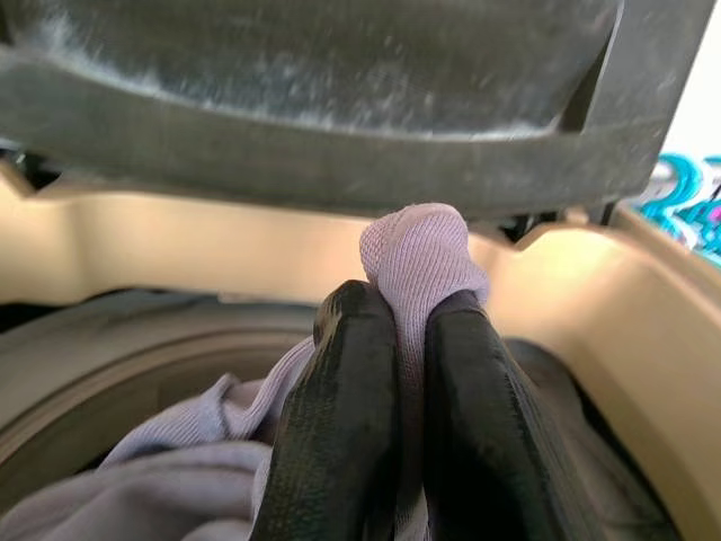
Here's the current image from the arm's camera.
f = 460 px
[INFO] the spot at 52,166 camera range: 10.2 inches
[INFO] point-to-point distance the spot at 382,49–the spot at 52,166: 7.8 inches
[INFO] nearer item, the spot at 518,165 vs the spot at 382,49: the spot at 382,49
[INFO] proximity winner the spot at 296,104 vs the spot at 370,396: the spot at 370,396
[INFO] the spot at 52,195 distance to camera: 10.2 inches
